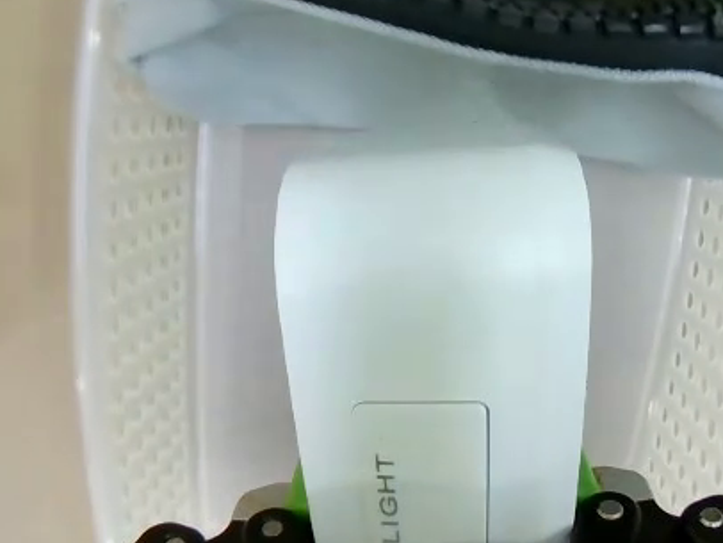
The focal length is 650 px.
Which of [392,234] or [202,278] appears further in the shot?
[202,278]

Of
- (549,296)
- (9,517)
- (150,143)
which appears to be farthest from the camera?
(9,517)

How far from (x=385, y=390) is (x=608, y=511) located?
1.79 inches

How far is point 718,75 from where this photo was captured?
12.4 centimetres

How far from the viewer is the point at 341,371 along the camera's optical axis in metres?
0.095

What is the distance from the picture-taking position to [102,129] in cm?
17.3

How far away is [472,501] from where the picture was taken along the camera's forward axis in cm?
10.1

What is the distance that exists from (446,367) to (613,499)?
0.042m

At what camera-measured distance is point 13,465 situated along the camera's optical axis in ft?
0.940

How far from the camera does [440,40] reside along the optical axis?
5.12 inches

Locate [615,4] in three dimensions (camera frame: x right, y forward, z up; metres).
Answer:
(0.056, 0.127, 0.059)

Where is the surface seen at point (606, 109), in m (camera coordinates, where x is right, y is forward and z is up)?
(0.064, 0.157, 0.042)

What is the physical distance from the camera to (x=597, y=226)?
9.26 inches

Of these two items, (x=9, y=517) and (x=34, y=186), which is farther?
(x=9, y=517)

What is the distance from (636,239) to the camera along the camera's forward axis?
235mm

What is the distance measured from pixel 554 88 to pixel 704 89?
36 mm

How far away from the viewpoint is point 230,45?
156 millimetres

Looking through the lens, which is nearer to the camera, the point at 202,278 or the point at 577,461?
the point at 577,461

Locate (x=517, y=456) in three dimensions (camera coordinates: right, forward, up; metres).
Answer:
(0.024, 0.097, -0.029)

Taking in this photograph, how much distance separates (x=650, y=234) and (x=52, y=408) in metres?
0.273

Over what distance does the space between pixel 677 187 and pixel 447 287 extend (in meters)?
0.182

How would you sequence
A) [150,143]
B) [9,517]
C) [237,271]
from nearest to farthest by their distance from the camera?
[150,143], [237,271], [9,517]

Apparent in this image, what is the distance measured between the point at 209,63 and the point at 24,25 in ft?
0.453
